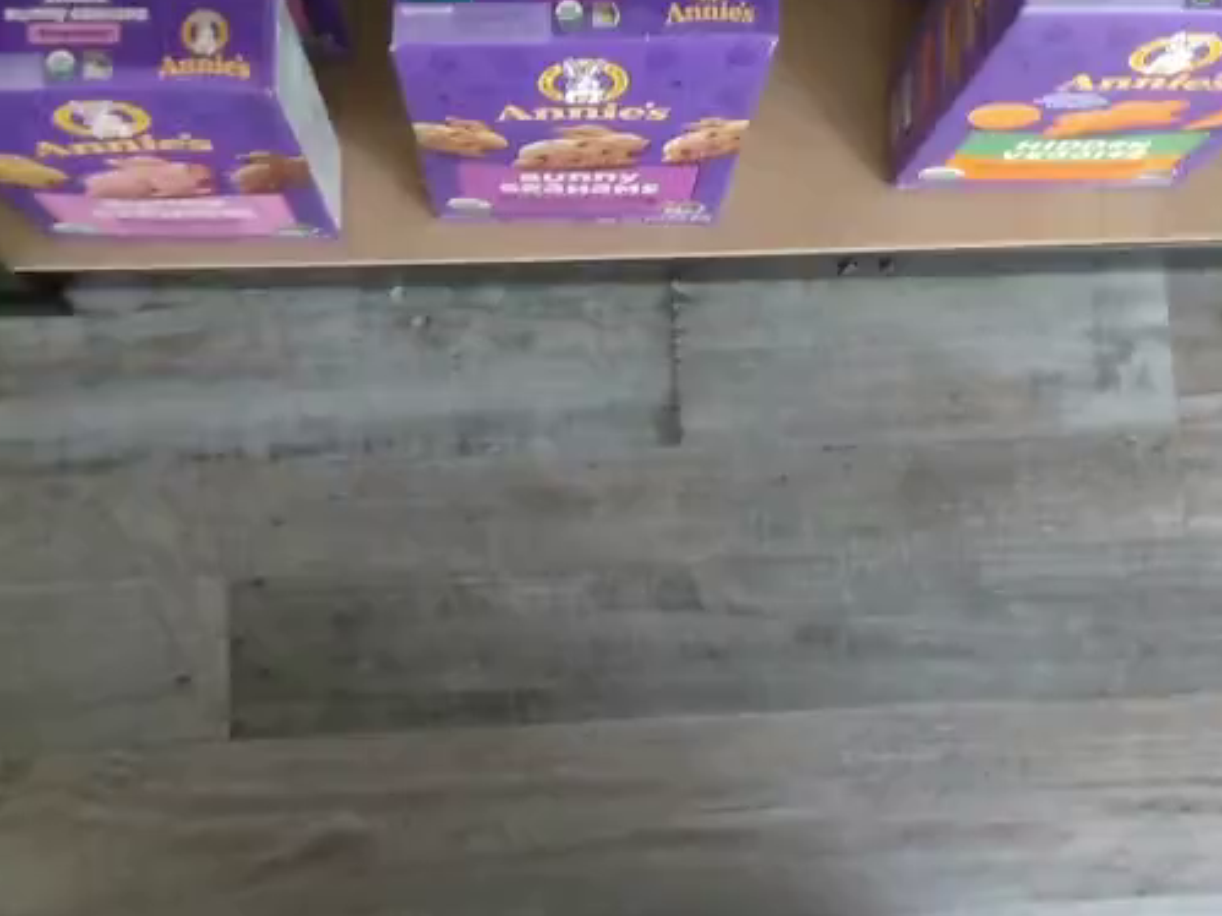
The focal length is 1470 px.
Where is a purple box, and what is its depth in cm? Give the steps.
Pixel: (584, 64)
Edges: (400, 74), (765, 74)
Apparent size = 765 − 400 = 365 px
Real size ≈ 13.6 cm
Depth = focal length × real size ÷ apparent size = 1470 × 13.6 ÷ 365 = 54.8 cm
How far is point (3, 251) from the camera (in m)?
0.720
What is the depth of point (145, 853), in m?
0.753
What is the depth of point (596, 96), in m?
0.571
